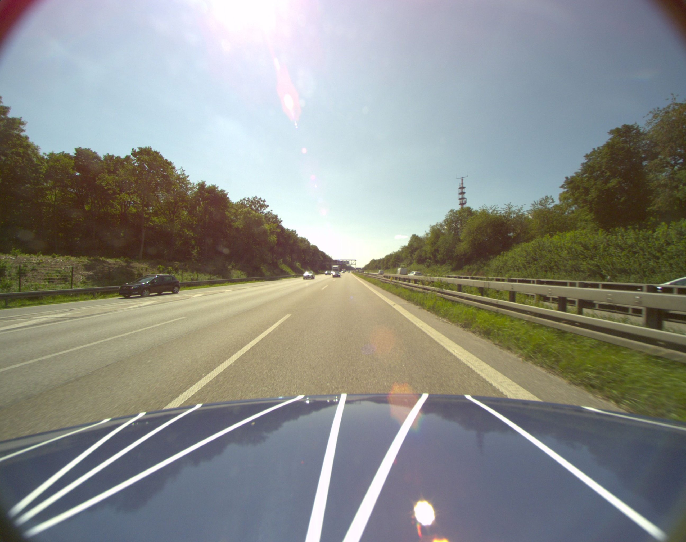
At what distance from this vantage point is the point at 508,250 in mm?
46161

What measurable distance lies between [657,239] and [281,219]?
73140mm

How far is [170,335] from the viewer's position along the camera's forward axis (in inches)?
258

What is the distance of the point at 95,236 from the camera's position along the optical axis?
3665 cm

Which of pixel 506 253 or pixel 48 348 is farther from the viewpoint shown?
pixel 506 253

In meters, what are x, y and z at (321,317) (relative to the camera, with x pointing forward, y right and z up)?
(8.67, -0.82, -1.56)

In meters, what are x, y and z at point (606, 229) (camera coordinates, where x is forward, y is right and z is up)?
(27.11, 29.49, 5.00)

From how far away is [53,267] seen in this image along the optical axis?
2001 cm

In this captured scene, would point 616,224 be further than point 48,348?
Yes

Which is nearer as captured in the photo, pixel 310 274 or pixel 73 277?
pixel 73 277

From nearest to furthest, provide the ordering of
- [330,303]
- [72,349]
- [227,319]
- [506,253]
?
[72,349], [227,319], [330,303], [506,253]

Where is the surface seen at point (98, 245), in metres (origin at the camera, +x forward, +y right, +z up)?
(35.14, -35.83, 4.08)

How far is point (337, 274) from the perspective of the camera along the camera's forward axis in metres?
56.2

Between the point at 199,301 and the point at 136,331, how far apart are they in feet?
24.6

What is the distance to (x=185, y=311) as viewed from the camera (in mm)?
10946

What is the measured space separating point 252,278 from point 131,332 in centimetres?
3304

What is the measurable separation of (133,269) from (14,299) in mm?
13795

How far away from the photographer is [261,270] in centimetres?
5348

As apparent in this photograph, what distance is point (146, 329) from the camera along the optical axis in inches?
293

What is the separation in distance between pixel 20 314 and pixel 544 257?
153 feet

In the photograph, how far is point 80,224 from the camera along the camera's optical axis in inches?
1448

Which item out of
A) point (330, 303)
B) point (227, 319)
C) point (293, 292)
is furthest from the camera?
point (293, 292)

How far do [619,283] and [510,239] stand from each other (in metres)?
31.8
